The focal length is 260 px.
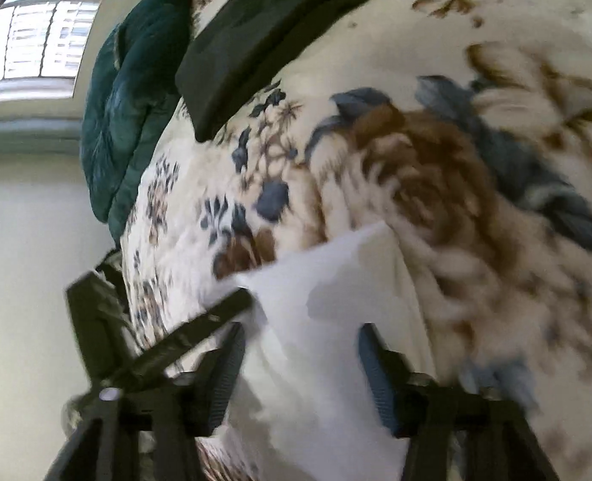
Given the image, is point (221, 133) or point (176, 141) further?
point (176, 141)

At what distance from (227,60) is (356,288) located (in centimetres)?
30.5

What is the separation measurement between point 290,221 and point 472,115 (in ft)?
0.562

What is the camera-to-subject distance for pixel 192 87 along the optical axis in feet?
1.046

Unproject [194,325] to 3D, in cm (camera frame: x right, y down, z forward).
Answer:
(-7.3, 6.0, 17.2)

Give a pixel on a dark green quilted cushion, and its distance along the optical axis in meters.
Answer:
[129,100], 0.453 meters

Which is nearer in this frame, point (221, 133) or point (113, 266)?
point (221, 133)

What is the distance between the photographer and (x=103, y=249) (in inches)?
60.57

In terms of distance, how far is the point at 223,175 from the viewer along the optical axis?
0.323 meters

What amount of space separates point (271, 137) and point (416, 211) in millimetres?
172

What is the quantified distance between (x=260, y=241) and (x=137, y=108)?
520mm

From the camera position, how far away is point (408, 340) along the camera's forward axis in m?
0.139

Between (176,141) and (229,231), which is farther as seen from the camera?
(176,141)

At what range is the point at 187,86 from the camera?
328 millimetres

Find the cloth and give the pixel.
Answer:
[325, 312]

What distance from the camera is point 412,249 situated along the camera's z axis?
0.509 ft

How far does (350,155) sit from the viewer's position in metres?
0.193

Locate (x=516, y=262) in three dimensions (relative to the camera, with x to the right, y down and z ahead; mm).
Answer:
(122, 9, 107)

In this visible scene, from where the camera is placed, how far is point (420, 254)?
0.151 m

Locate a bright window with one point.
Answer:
(44,32)
